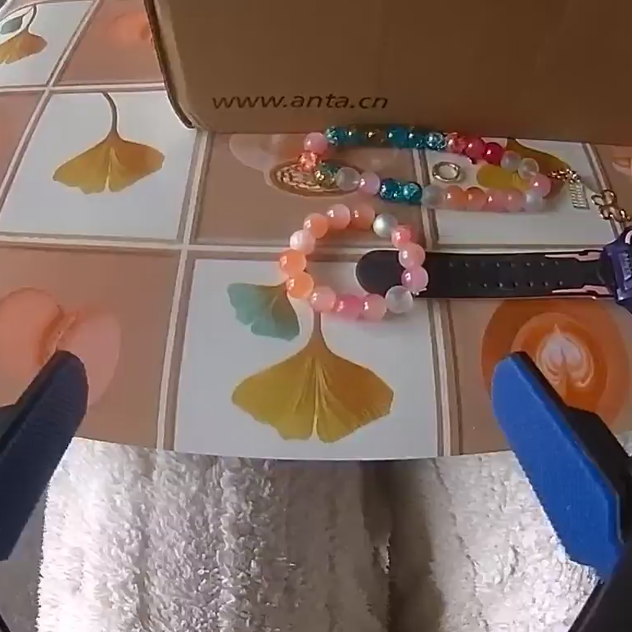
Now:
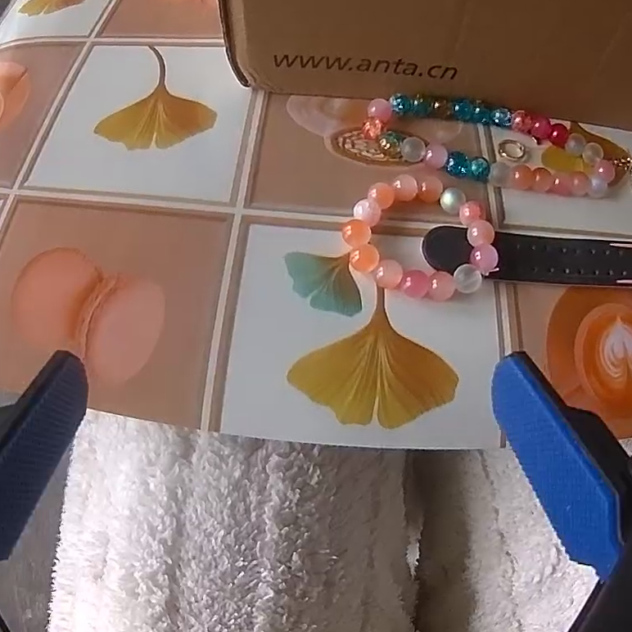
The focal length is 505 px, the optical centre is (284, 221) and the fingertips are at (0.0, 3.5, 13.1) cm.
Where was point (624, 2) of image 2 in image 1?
[546, 20]
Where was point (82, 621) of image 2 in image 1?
out of view
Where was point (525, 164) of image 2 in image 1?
[457, 185]
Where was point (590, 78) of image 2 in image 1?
[523, 94]
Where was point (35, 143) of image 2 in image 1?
[1, 190]
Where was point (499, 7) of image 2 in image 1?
[420, 38]
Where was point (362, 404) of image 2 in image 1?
[302, 420]
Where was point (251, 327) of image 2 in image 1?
[199, 354]
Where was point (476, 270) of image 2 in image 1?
[407, 291]
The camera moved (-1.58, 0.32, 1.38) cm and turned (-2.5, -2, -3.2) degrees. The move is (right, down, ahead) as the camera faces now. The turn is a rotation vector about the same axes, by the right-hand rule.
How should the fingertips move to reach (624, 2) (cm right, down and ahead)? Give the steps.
In image 1: (546, 20)
Lens distortion: too large to triangulate
Estimated depth ~ 14.2 cm
Right of the camera ~ 12.5 cm
Down from the camera ~ -8.1 cm
From the fingertips = (right, down, depth) - fingertips = (12.5, -8.1, 14.2) - (0.0, 3.5, 13.1) = (12.5, -11.6, 1.1) cm
Between the fingers? no
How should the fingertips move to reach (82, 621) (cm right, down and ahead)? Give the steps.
In image 1: out of view, so can't triangulate
Estimated depth ~ 13.2 cm
Right of the camera ~ -7.5 cm
Down from the camera ~ 14.9 cm
From the fingertips = (right, down, depth) - fingertips = (-7.5, 14.9, 13.2) - (0.0, 3.5, 13.1) = (-7.5, 11.4, 0.1) cm
Between the fingers? no
